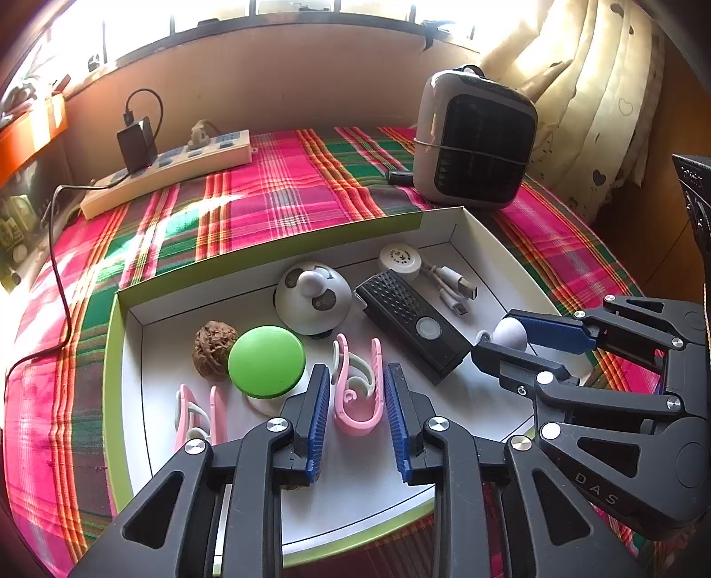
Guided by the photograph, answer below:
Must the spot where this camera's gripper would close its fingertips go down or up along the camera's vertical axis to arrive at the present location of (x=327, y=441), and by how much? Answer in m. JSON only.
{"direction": "down", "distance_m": 0.030}

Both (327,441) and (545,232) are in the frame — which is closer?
(327,441)

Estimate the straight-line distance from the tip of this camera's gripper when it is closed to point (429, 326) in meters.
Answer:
0.04

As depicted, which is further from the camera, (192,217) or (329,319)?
(192,217)

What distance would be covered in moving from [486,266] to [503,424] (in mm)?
108

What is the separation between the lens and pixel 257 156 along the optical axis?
0.30 m

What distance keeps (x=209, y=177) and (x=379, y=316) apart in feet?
0.87

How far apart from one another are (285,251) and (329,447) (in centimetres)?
10.7

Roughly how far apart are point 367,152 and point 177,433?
35.5 cm

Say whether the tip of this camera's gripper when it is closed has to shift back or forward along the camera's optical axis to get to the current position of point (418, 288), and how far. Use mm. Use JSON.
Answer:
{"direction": "forward", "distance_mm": 46}

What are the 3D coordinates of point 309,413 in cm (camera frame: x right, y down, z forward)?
(-1.5, 3.7, 8.4)

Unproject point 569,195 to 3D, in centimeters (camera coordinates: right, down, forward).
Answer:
(65.8, -32.8, 60.9)

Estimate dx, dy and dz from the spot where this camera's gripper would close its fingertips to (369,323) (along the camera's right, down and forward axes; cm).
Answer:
(0.8, -2.3, 2.7)

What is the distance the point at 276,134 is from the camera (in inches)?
13.91

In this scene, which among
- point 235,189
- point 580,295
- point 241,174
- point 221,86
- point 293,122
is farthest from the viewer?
point 293,122

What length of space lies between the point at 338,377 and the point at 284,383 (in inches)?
1.17

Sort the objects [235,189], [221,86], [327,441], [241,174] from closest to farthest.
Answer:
[327,441]
[235,189]
[241,174]
[221,86]

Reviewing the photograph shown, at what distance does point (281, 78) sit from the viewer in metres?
0.33

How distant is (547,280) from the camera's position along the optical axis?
20.0 cm

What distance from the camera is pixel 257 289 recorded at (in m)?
0.16

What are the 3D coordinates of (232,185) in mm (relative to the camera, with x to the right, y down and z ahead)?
(-131, -124, 250)

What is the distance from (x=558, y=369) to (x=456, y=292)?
3.34 inches

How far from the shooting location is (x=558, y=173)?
1.623 feet

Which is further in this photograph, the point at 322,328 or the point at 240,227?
the point at 240,227

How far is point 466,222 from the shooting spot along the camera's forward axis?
0.599 ft

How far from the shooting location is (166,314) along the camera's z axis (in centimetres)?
14.2

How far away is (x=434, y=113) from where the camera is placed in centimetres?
17.9
